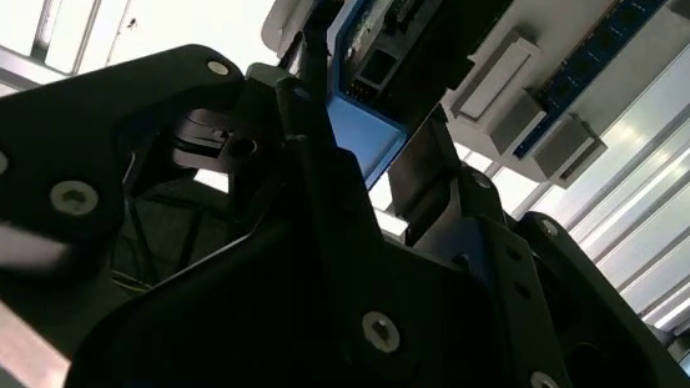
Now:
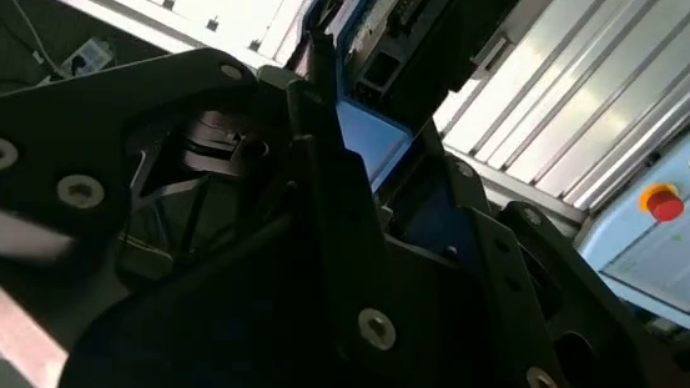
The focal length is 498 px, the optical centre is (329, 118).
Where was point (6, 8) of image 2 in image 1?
out of view
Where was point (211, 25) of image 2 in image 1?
hidden
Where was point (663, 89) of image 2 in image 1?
out of view
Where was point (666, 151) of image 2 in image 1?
out of view
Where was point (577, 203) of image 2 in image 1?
[658, 324]
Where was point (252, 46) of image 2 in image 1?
hidden
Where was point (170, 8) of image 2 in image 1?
hidden
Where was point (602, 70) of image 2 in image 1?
out of view
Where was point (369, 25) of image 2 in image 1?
moved
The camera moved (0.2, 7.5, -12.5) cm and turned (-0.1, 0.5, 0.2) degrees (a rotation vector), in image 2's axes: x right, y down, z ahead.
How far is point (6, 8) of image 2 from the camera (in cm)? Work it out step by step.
In image 1: out of view, so can't triangulate
Depth by eye ≈ 123.6 cm
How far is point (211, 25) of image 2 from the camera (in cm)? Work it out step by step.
In image 1: hidden, so can't triangulate
Depth by eye ≈ 43.0 cm
